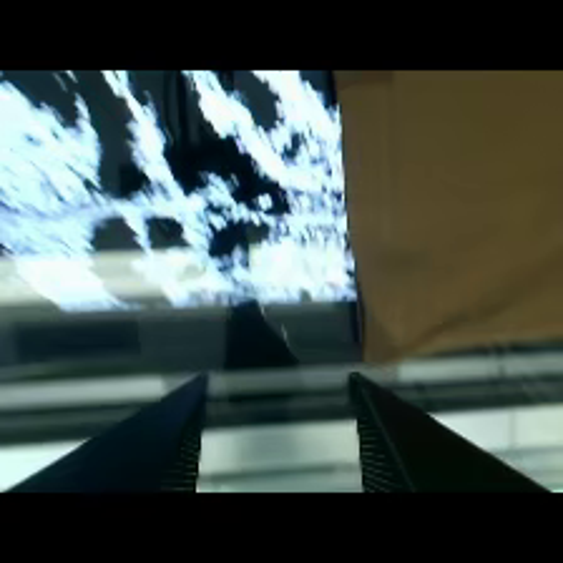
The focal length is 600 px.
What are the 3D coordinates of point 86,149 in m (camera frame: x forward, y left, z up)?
(0.236, 0.069, 0.056)

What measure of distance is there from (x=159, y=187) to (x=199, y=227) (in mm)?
23

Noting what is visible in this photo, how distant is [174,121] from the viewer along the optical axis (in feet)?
0.769

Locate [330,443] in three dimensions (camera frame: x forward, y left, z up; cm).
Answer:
(29.6, -3.3, -7.5)

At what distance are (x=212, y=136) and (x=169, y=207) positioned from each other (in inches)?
1.31

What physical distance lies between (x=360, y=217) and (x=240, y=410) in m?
0.107

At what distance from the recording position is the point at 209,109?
23.4 cm

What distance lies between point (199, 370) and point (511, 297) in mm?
144

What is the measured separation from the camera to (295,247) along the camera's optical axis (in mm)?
257

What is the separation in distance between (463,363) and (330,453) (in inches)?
3.07

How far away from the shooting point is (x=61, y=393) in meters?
0.275

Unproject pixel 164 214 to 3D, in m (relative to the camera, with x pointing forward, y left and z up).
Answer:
(0.248, 0.040, 0.032)

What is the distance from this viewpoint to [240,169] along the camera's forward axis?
24.3cm

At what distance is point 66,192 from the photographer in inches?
9.49

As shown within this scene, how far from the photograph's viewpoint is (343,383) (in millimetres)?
283

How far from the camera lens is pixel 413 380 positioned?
0.938ft

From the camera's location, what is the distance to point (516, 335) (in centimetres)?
28.0

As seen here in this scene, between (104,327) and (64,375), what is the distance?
0.031 meters
